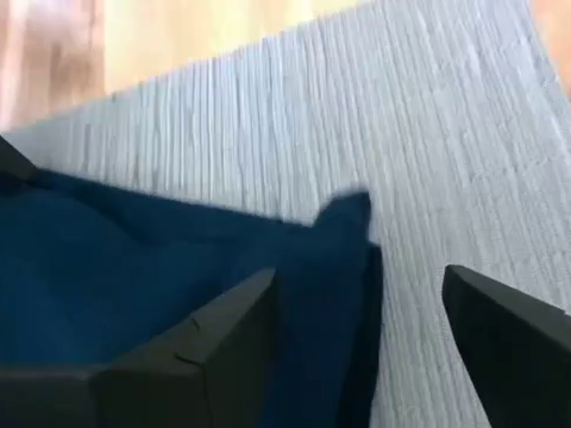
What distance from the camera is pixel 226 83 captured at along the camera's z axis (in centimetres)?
21.0

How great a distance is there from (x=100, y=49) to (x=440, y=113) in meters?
0.221

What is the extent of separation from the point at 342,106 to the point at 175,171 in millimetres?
92

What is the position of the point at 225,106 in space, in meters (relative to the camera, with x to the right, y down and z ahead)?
(-0.031, -0.056, 0.206)

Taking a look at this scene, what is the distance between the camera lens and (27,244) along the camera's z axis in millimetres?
202

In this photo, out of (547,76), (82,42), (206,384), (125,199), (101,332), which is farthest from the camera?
(82,42)

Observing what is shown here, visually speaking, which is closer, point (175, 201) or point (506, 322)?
point (506, 322)

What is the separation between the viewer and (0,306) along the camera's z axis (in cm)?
19.7

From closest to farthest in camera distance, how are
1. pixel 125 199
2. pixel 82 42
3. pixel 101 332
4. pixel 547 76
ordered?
pixel 547 76, pixel 101 332, pixel 125 199, pixel 82 42

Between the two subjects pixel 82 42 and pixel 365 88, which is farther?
pixel 82 42

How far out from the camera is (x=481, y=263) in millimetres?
136

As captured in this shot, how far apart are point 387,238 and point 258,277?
7.3 cm

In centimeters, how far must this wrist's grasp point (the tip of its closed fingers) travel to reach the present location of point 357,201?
6.0

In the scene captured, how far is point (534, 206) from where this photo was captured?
13.5 cm

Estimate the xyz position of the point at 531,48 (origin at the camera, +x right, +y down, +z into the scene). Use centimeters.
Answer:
(10.4, -7.0, 15.2)

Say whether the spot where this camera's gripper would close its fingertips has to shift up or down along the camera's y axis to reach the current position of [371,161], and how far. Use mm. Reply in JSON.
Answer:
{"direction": "up", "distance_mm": 42}

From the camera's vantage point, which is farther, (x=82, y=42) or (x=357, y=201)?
(x=82, y=42)

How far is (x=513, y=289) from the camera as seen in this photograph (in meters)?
0.082

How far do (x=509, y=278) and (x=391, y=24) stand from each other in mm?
129

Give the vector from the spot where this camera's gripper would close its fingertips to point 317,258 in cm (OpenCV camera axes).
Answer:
(-0.8, -0.1, 5.0)

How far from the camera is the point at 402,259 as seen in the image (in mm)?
148

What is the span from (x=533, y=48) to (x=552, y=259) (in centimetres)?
9.0

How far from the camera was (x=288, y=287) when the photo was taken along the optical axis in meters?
0.157

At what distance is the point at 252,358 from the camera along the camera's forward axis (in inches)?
3.17

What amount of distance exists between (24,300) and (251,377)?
162mm

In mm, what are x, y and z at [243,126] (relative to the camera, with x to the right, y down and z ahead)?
(-21, -44, 197)

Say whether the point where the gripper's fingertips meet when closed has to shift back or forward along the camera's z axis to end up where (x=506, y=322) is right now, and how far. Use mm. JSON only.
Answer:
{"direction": "back", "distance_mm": 35}
